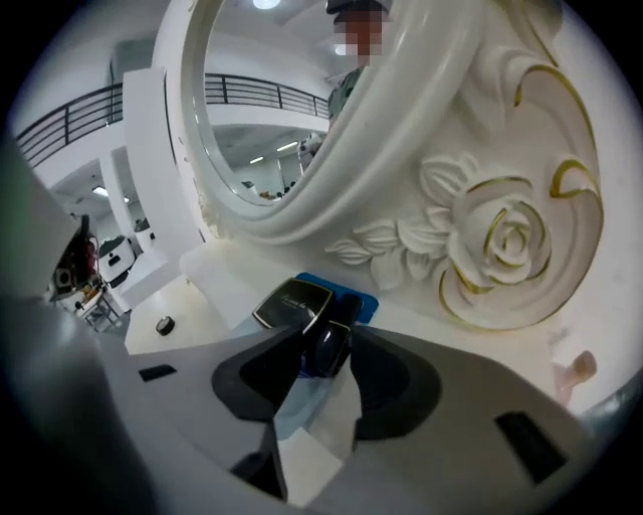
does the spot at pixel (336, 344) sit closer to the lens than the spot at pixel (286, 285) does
Yes
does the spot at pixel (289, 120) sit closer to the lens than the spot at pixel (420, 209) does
No
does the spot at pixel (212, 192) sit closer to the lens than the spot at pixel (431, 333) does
No
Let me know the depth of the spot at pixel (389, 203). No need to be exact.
About 10 centimetres
